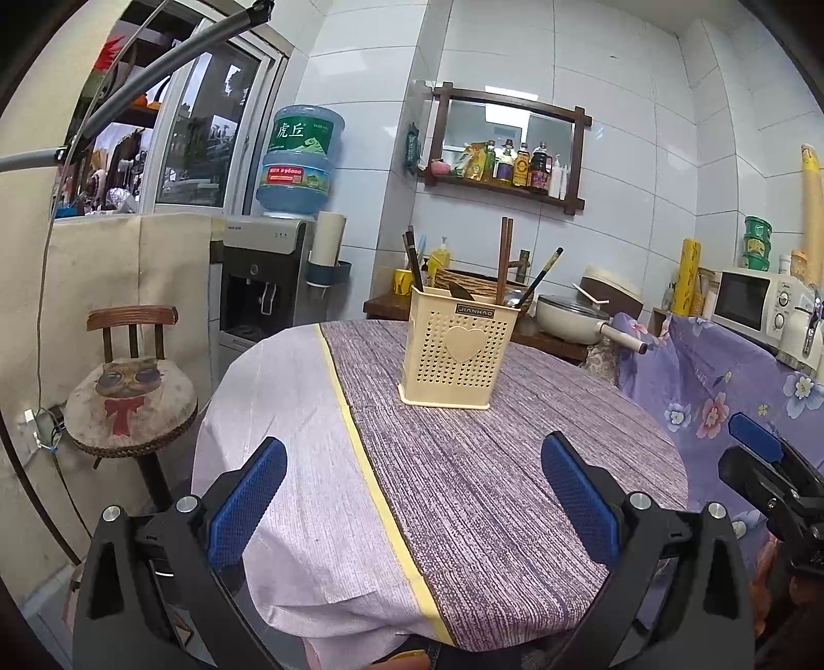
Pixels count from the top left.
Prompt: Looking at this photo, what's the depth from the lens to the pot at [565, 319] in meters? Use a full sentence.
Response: From the viewpoint of this photo, the pot at [565, 319] is 0.939 m away.

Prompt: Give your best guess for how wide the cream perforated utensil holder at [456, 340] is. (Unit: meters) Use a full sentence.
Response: The cream perforated utensil holder at [456, 340] has a width of 0.134 m.

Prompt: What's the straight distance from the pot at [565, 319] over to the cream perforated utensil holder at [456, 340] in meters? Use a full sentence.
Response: The real-world distance between the pot at [565, 319] and the cream perforated utensil holder at [456, 340] is approximately 0.698 m.

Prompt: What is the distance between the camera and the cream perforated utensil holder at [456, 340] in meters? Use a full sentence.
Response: From the viewpoint of this photo, the cream perforated utensil holder at [456, 340] is 0.401 m away.

